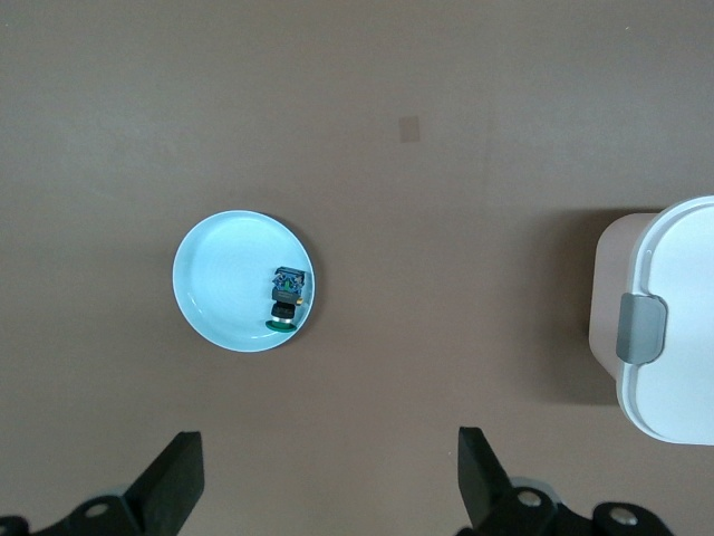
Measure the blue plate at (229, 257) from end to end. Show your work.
Real size ≈ 18.3 cm
Edge pixels: (173, 281), (314, 281)
Size in pixels = 314 − 173 = 141 px
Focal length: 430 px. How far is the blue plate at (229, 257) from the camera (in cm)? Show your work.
Depth = focal length × real size / size in pixels = 430 × 18.3 / 141 = 55.8 cm
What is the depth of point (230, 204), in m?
0.548
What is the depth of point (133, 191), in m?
0.554
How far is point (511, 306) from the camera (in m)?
0.547
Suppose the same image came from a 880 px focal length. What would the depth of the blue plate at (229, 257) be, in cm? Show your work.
Depth = focal length × real size / size in pixels = 880 × 18.3 / 141 = 114.2 cm
